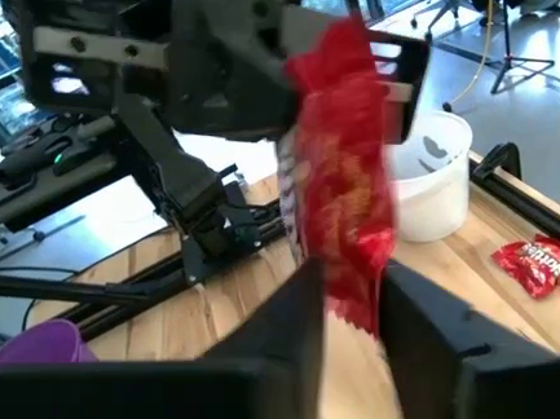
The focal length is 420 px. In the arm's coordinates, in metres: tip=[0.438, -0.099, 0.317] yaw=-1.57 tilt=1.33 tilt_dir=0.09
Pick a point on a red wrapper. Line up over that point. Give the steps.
Red wrapper: pixel (335, 188)
Spot straight below the gripper: (356, 273)
Offset right in the picture: about 0.002 m
Offset up in the picture: about 0.009 m
Picture right, in the arm's axes = (cos(yaw), sin(yaw)) = (cos(-1.57), sin(-1.57)) = (0.001, -1.000)
Picture up, in the arm's axes = (-sin(yaw), cos(yaw)) = (1.000, 0.001)
Move = offset right * picture right + offset up * picture up = 0.002 * (0.001, -1.000) + 0.009 * (1.000, 0.001) = (0.009, -0.002) m
Goal = tip + move = (0.438, -0.099) + (0.009, -0.002) = (0.447, -0.101) m
Distance to move = sqrt(0.009^2 + (-0.002)^2) = 0.009 m
Lined up before moving (within 0.02 m)? 0.009 < 0.02, so yes
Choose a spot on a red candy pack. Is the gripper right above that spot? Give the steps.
Red candy pack: pixel (542, 261)
Spot straight below the gripper: (356, 273)
Offset right in the picture: about 0.140 m
Offset up in the picture: about 0.248 m
Picture right, in the arm's axes = (cos(yaw), sin(yaw)) = (cos(-1.57), sin(-1.57)) = (0.001, -1.000)
Picture up, in the arm's axes = (-sin(yaw), cos(yaw)) = (1.000, 0.001)
Move = offset right * picture right + offset up * picture up = 0.140 * (0.001, -1.000) + 0.248 * (1.000, 0.001) = (0.248, -0.140) m
Goal = tip + move = (0.438, -0.099) + (0.248, -0.140) = (0.686, -0.239) m
Distance to move = sqrt(0.248^2 + (-0.140)^2) = 0.285 m
Lined up (within 0.02 m)? 0.285 >= 0.02, so no
